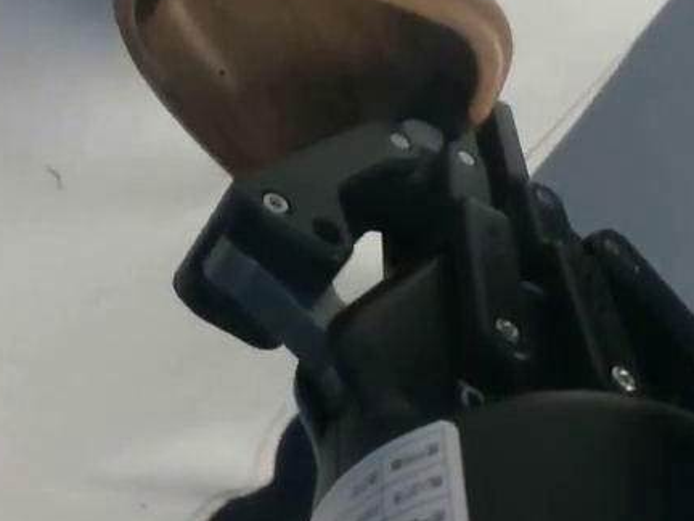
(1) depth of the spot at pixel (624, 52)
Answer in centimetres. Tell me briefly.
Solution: It's roughly 49 cm from the lens.
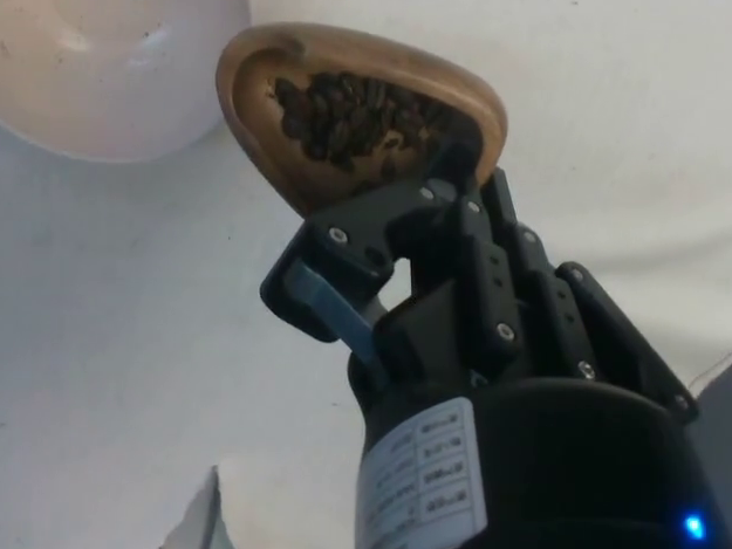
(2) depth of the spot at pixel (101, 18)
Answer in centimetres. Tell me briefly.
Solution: It's roughly 32 cm from the lens.
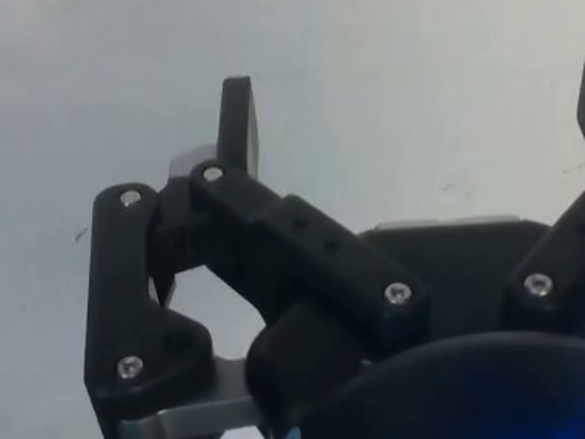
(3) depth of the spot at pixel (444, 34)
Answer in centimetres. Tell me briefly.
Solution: It's roughly 50 cm from the lens.
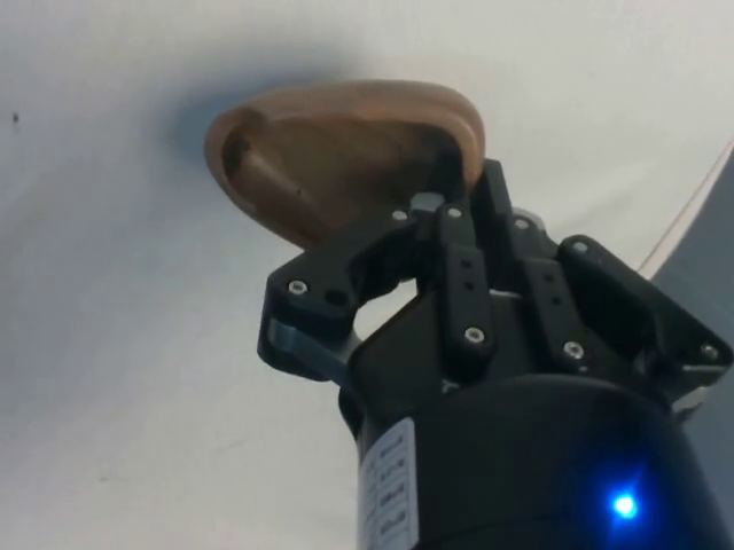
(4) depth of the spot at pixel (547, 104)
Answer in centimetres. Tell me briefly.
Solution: It's roughly 35 cm from the lens.
